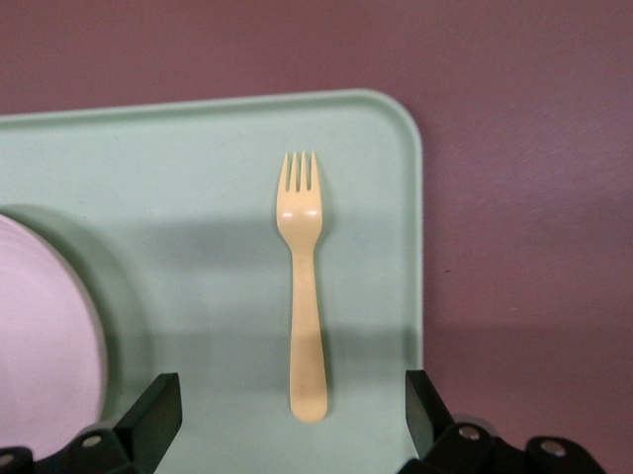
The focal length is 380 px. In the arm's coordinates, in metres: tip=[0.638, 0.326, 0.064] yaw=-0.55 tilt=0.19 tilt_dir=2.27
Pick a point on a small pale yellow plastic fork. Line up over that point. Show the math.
Small pale yellow plastic fork: at (304, 287)
Where the gripper would land: (316, 337)
Error right in the picture ≈ -0.007 m
Error up in the picture ≈ 0.029 m
Picture right, in the arm's axes = (cos(yaw), sin(yaw)) = (cos(-0.55), sin(-0.55)) = (0.853, -0.523)
Picture up, in the arm's axes = (-sin(yaw), cos(yaw)) = (0.523, 0.853)
Move = error right * picture right + error up * picture up = -0.007 * (0.853, -0.523) + 0.029 * (0.523, 0.853) = (0.009, 0.028) m
Goal = tip + move = (0.638, 0.326) + (0.009, 0.028) = (0.647, 0.354) m
Distance to move = sqrt(0.009^2 + 0.028^2) = 0.029 m
Lined up before the move (within 0.02 m)? 0.029 >= 0.02, so no
